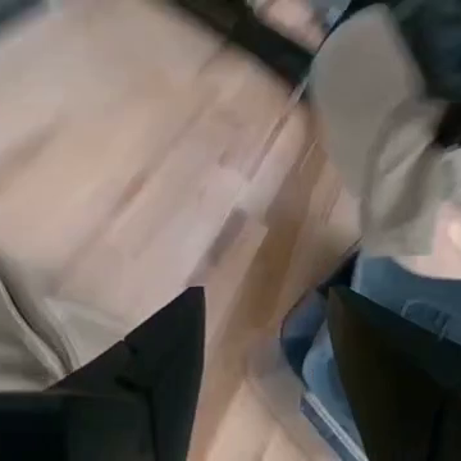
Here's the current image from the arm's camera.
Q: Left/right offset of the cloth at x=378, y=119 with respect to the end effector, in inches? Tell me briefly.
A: Roughly 3.6 in to the right for the cloth at x=378, y=119.
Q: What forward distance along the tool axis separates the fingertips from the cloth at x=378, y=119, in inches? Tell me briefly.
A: About 8.1 in along the axis.
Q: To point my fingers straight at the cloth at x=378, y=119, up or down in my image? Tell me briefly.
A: In the picture, up.
